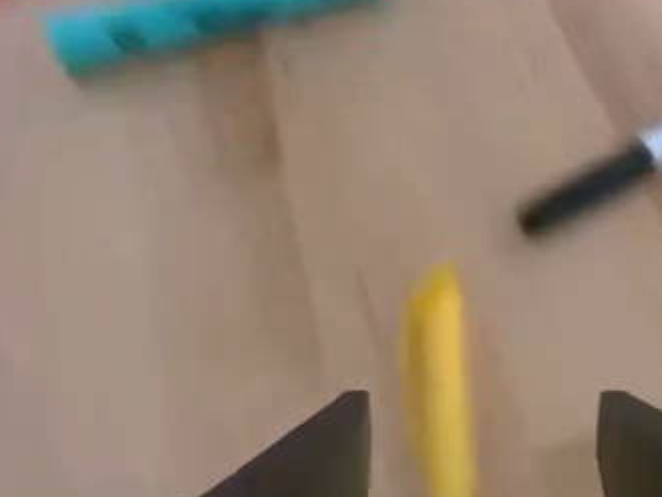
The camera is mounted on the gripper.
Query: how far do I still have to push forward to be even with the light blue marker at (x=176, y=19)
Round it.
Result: 6 in
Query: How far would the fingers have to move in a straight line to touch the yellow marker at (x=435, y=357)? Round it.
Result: 3 in
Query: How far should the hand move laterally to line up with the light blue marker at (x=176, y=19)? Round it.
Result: left 4 in
